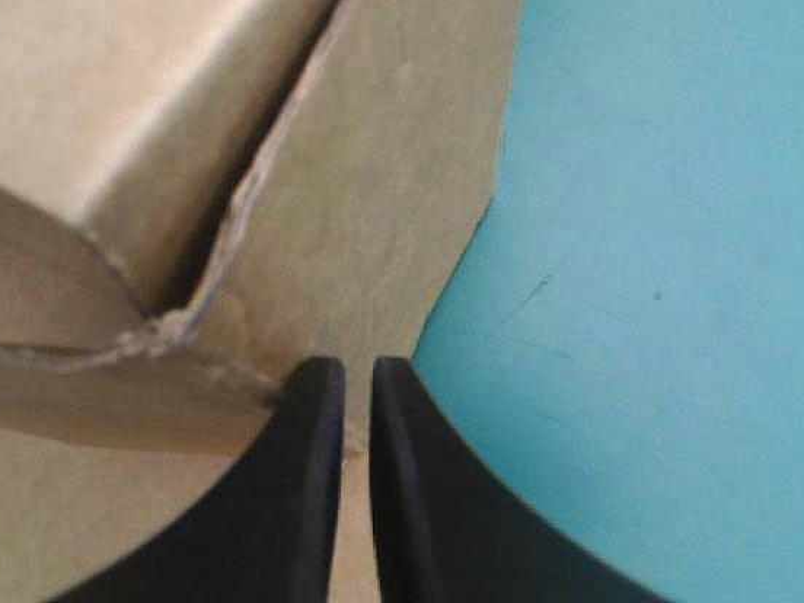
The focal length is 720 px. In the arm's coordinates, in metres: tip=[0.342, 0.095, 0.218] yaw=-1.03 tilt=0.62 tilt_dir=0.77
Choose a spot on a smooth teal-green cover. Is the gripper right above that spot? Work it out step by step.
Smooth teal-green cover: pixel (616, 347)
Where the gripper would land: (409, 404)
Error right in the picture ≈ 0.071 m
Error up in the picture ≈ 0.021 m
Picture right, in the arm's axes = (cos(yaw), sin(yaw)) = (cos(-1.03), sin(-1.03)) = (0.515, -0.857)
Picture up, in the arm's axes = (-sin(yaw), cos(yaw)) = (0.857, 0.515)
Move = error right × picture right + error up × picture up = 0.071 × (0.515, -0.857) + 0.021 × (0.857, 0.515) = (0.055, -0.050) m
New position = tip + move = (0.342, 0.095) + (0.055, -0.050) = (0.397, 0.045) m
Length of the move = √(0.055² + (-0.050)²) = 0.074 m
Lined up (within 0.02 m)? 0.074 ≥ 0.02, so no
